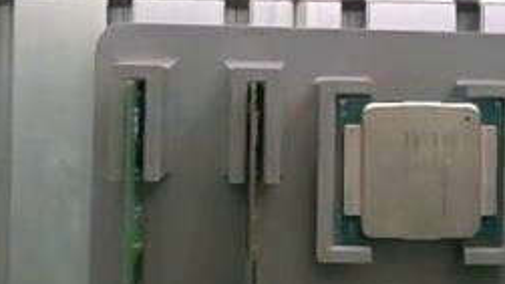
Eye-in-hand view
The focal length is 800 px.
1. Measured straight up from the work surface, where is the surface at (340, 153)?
About 0.019 metres
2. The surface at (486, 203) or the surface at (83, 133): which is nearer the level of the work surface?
The surface at (83, 133)
